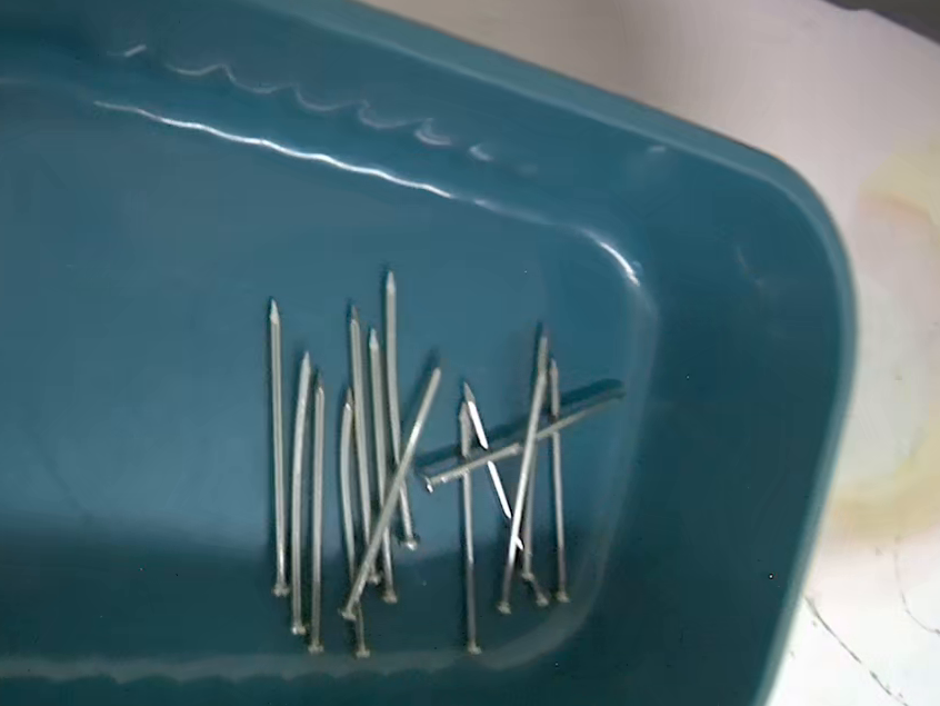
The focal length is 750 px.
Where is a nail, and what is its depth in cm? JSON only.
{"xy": [525, 474], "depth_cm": 22.5}
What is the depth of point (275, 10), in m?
0.121
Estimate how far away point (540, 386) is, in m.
0.224
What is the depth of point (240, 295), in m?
0.189
